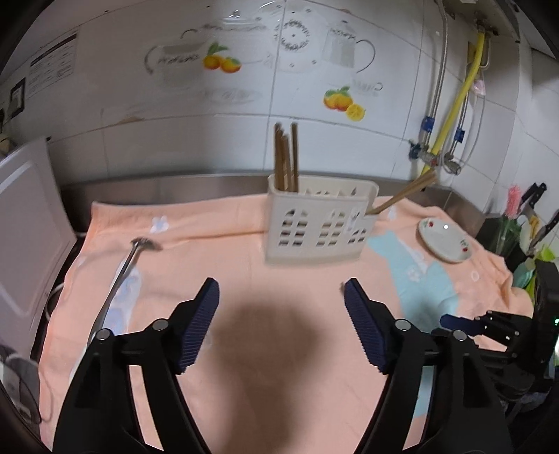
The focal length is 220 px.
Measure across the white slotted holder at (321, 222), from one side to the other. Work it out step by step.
Physical size ~ 15.0 cm
Edge pixels: (320, 263), (323, 177)
Size in the image = sqrt((323 - 320)**2 + (263 - 177)**2) = 86 px
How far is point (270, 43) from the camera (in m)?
0.27
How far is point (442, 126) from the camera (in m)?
0.43
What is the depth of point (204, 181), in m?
0.37
